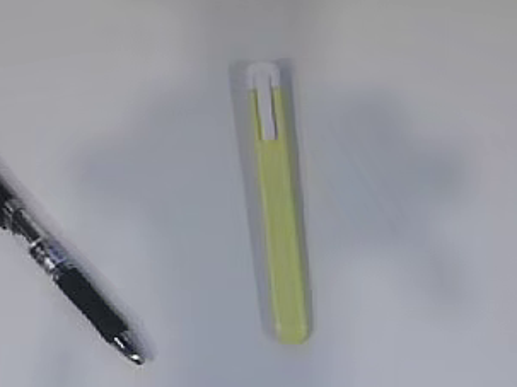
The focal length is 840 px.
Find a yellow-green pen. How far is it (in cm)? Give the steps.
Location: (277, 173)
Endpoints: (264, 61), (293, 343)
Size in pixels = √((293 - 264)² + (343 - 61)²) = 283 px
Physical size ≈ 12.8 cm
Distance = focal length × physical size / size in pixels = 840 × 12.8 / 283 = 38.0 cm
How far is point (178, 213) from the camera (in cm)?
38.8
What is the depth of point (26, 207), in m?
0.395
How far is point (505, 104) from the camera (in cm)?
37.8
